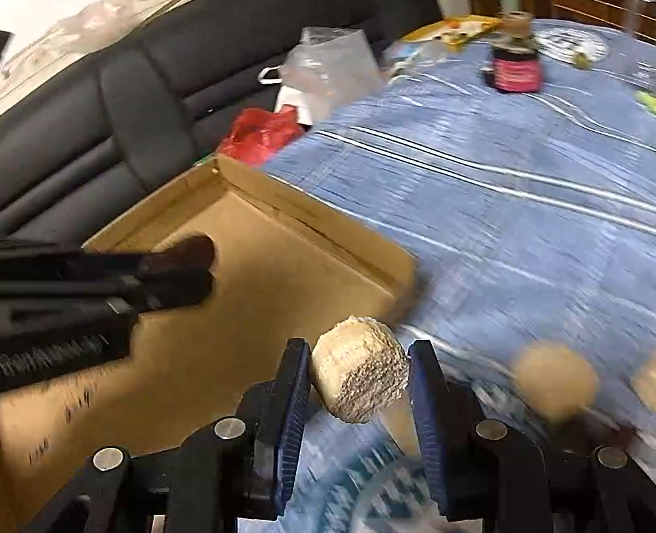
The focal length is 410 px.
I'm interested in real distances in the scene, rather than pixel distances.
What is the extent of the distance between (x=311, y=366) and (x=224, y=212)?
23.3 centimetres

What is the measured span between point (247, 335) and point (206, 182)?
0.150 meters

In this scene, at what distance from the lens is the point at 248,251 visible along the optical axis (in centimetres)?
28.9

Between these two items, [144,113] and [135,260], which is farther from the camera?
[144,113]

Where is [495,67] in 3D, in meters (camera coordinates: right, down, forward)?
(0.176, -0.211, 0.371)

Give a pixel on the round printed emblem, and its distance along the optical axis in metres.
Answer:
[394, 524], 0.157 metres

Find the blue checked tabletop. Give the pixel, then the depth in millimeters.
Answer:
(527, 211), 262 millimeters

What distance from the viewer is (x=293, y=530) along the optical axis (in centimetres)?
16.4

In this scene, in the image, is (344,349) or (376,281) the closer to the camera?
(344,349)

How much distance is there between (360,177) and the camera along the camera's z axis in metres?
0.333

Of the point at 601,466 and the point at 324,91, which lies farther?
the point at 324,91

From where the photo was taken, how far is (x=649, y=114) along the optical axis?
0.302m

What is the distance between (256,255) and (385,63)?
84.5 centimetres

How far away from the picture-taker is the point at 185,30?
0.901m

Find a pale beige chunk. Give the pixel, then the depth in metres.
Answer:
[358,374], 0.115 metres

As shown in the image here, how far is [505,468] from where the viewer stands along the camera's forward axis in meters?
0.065

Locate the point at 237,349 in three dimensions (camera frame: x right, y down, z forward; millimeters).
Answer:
(-53, 49, 234)

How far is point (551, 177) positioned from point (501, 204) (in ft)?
0.148

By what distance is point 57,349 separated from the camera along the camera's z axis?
94 mm

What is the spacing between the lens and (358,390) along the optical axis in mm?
117
